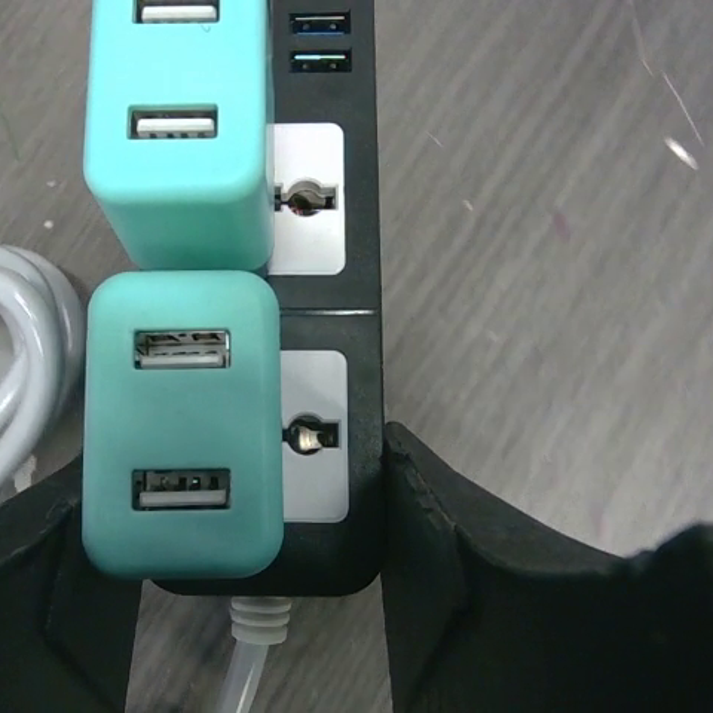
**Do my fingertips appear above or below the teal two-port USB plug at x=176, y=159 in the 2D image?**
Below

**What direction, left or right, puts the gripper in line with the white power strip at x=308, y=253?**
Right

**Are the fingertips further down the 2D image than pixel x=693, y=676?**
No

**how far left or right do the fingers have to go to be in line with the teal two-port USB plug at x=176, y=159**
Left: 0.011 meters

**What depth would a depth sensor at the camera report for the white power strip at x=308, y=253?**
0.127 meters

